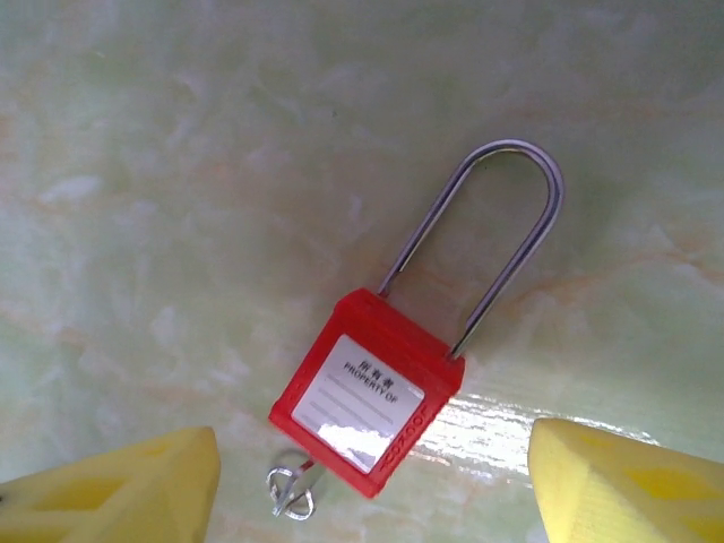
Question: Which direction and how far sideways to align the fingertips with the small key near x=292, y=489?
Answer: 2.7 cm to the left

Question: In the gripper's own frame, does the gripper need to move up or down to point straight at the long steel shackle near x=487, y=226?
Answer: up

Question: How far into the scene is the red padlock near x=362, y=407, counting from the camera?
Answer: roughly 12.1 cm

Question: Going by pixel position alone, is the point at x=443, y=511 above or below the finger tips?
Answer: below

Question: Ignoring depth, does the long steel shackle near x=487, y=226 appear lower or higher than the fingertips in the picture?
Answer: higher

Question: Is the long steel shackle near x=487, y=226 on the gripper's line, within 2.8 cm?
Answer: no

